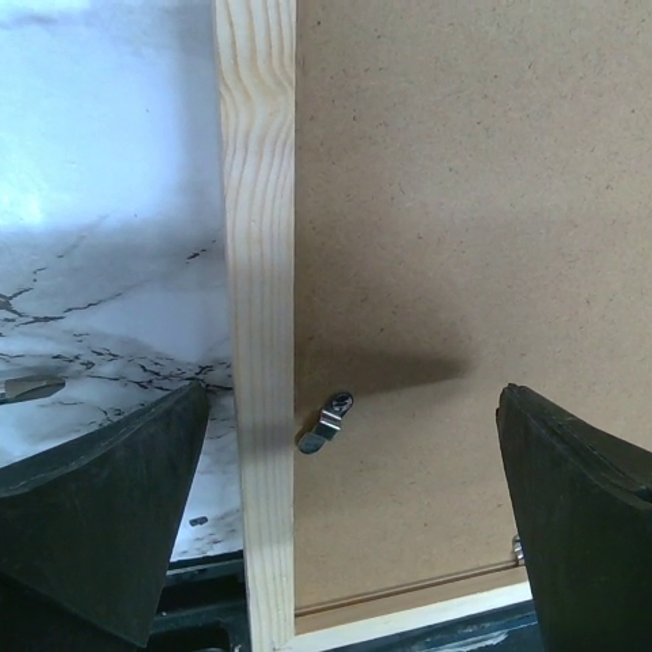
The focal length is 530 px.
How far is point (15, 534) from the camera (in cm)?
6.9
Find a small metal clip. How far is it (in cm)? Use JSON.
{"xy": [325, 423], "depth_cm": 16.2}
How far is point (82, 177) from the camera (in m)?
0.116
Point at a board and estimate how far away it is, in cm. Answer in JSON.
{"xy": [549, 205], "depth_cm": 15.3}
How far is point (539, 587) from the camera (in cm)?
11.4
